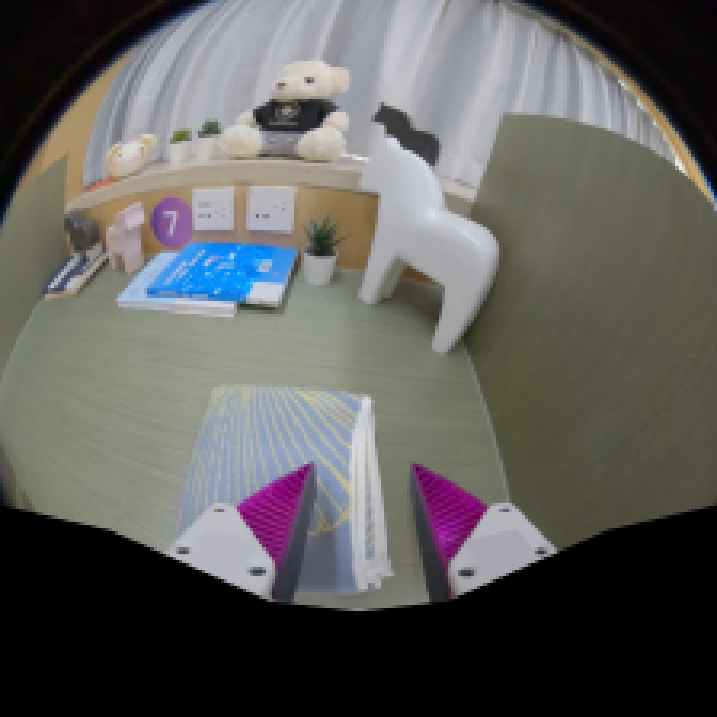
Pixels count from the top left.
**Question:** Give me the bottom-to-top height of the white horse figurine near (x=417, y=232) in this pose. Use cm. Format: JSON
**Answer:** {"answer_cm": 24.3}

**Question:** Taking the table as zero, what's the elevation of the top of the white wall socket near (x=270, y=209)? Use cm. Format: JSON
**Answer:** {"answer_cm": 15.0}

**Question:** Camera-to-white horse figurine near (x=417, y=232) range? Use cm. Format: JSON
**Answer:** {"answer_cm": 33.6}

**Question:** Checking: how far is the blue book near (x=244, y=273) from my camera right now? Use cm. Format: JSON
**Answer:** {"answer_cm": 41.3}

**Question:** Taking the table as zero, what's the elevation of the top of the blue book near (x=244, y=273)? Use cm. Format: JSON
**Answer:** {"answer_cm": 3.3}

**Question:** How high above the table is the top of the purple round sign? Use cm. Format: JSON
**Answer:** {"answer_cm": 12.6}

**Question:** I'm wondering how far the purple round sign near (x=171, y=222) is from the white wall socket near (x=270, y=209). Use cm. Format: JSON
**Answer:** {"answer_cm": 22.7}

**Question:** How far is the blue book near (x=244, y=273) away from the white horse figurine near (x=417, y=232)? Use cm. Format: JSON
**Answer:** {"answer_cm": 27.4}

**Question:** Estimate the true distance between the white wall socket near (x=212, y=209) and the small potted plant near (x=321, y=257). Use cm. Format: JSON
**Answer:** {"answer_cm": 23.7}

